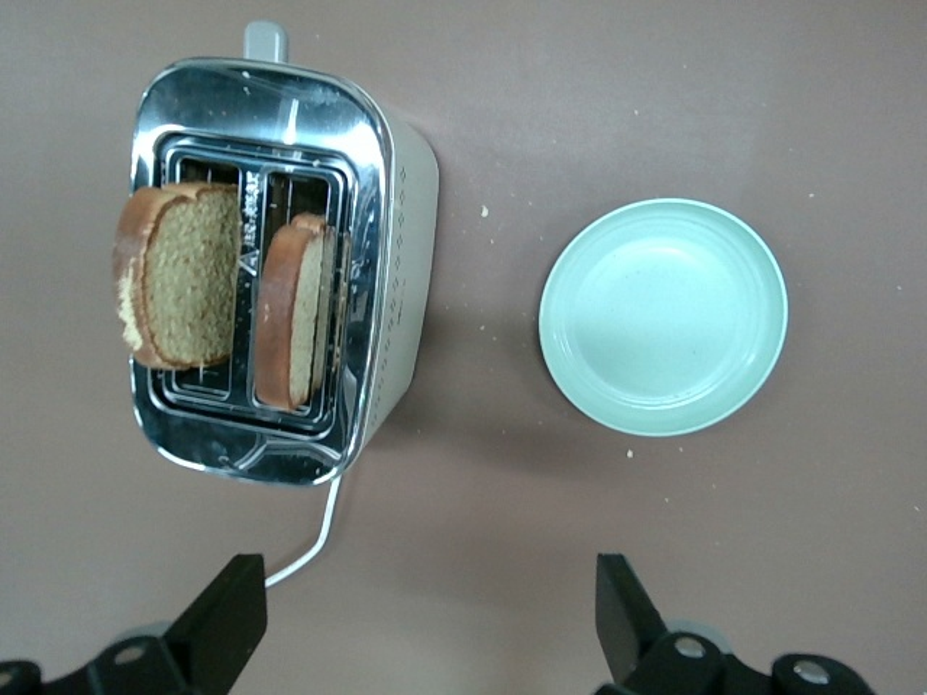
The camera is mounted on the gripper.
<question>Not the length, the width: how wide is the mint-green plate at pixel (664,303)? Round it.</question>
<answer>Best guess: 20 centimeters.</answer>
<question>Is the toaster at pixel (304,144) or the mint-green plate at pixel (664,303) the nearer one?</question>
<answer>The toaster is nearer the lens.</answer>
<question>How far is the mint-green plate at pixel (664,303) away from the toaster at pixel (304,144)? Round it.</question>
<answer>It comes to 32 centimeters.</answer>
